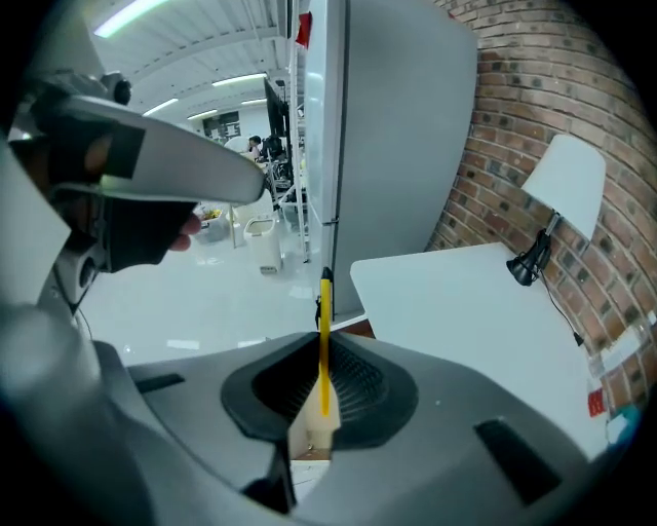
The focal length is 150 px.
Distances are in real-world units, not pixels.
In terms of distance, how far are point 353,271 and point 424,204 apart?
1.636 feet

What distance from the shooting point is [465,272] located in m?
0.270

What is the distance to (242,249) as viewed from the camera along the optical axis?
1475 millimetres

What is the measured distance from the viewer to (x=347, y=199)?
0.475 metres

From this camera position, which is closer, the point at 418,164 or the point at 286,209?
the point at 418,164

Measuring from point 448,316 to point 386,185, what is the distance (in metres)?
0.422

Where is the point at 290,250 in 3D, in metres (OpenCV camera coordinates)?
(-0.351, -0.065, 1.466)

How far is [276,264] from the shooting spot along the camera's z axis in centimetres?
122.6

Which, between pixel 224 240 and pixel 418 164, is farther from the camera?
pixel 224 240

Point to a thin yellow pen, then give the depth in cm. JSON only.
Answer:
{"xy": [324, 318], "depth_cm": 11.6}

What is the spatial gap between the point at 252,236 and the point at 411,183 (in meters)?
0.965

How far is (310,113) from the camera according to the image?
444 mm

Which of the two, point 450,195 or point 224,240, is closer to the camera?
point 450,195

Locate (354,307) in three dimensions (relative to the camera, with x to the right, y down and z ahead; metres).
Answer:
(0.184, 0.331, 0.973)

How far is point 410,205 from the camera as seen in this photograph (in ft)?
1.759

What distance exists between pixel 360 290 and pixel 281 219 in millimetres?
1821

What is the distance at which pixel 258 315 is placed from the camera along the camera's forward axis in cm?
98.9

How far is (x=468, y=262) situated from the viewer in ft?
0.967
